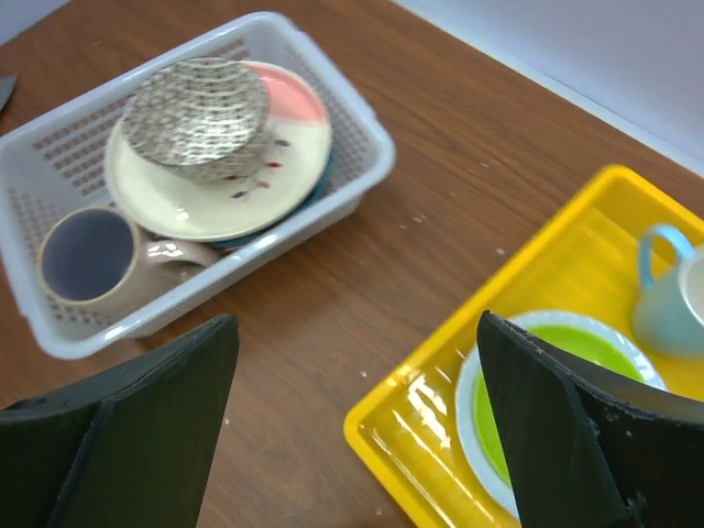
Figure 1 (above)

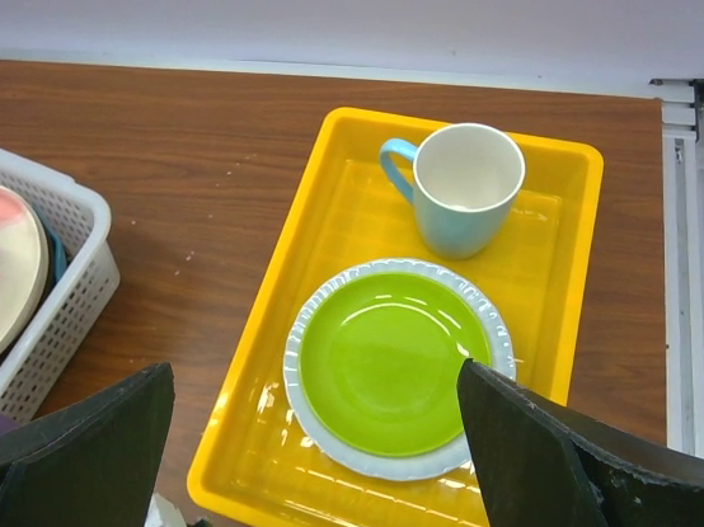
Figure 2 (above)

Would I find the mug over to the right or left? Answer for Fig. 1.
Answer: Left
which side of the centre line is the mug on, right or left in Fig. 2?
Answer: Right
